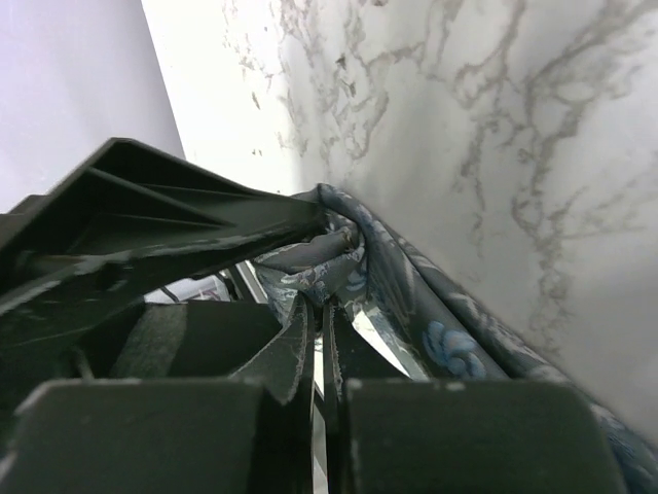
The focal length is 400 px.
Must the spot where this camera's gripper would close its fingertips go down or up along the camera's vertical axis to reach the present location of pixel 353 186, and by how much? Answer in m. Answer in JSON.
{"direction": "up", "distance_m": 0.044}

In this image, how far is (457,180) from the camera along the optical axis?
10.0 centimetres

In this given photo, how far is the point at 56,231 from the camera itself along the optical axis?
4.57 inches

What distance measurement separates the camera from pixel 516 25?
0.07 m

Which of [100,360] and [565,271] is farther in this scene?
[100,360]

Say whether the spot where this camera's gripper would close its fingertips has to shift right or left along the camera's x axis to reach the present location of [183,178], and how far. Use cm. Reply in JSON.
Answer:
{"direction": "left", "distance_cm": 5.2}

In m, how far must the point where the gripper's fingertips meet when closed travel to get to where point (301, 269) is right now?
0.02

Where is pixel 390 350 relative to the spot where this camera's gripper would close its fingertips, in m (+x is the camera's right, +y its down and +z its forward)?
(0.028, 0.021, 0.016)

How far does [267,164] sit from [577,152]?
185 mm

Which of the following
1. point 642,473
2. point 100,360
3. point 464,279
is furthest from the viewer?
point 100,360

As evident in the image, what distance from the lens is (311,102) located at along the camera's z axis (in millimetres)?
157

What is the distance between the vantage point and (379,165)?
0.13 meters

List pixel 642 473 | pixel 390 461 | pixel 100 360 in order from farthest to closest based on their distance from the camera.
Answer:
pixel 100 360 → pixel 642 473 → pixel 390 461

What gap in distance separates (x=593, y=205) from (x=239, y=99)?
216 mm

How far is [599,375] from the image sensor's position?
0.268 feet

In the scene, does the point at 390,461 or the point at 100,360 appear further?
the point at 100,360

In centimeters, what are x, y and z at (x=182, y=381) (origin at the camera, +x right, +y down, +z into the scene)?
(-1.2, 1.1, 3.4)

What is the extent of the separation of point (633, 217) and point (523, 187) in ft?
0.07

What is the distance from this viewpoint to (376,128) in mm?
123

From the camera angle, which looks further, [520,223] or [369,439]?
[520,223]

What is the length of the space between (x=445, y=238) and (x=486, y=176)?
2.5cm

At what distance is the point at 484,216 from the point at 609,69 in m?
0.04

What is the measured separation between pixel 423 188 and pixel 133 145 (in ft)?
0.34

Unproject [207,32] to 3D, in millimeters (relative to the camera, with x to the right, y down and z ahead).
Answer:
(-77, -138, 255)

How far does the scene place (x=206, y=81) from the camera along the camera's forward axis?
11.89 inches

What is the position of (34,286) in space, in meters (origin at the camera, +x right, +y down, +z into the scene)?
(-0.068, 0.009, 0.092)

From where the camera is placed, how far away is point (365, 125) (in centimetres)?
12.8
